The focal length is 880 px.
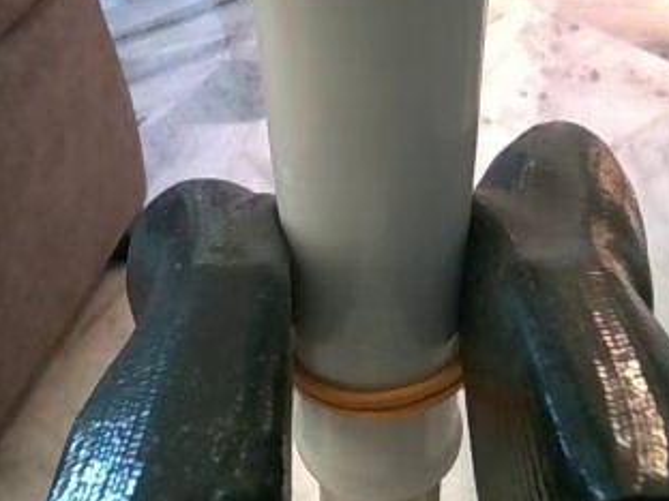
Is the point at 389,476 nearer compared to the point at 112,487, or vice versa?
the point at 112,487

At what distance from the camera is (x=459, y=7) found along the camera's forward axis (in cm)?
7.2

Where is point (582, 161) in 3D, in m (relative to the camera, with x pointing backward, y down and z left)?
(-0.102, -0.010, -0.029)

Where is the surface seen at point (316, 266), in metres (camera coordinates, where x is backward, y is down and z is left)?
(-0.090, 0.002, 0.002)

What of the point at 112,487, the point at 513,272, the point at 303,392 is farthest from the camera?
the point at 303,392

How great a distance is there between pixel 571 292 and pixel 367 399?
35 mm

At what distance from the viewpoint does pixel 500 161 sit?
0.352 feet

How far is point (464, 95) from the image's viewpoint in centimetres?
8.0

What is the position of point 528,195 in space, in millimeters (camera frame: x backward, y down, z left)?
(-94, -6, -21)

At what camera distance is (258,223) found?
0.087 meters

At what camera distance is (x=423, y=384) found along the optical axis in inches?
3.96

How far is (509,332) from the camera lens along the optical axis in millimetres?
74

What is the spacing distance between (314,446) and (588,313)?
5.0cm

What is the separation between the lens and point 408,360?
0.320 ft

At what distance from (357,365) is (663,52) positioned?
150.8 cm

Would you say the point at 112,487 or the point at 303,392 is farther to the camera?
the point at 303,392

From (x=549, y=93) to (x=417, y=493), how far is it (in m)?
1.407

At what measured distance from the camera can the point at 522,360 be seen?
0.070 meters

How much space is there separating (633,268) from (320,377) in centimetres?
3.6

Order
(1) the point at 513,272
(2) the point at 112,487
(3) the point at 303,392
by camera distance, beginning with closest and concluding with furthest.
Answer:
1. (2) the point at 112,487
2. (1) the point at 513,272
3. (3) the point at 303,392

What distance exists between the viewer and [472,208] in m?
0.094
